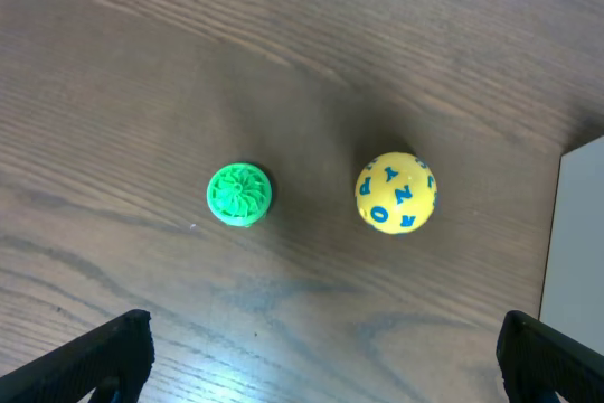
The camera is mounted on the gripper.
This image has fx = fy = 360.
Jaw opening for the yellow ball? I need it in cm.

6.1 centimetres

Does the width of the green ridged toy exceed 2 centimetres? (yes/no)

Yes

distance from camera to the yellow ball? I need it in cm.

26.6 centimetres

